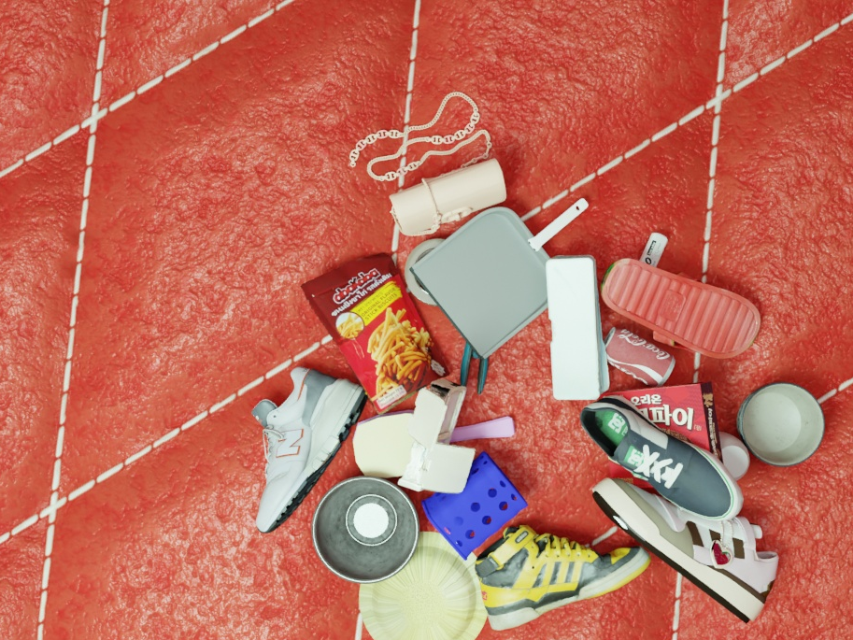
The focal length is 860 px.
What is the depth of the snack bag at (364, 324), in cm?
119.3
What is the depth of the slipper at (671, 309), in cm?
120.3
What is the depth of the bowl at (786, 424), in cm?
119.9
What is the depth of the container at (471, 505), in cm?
117.4
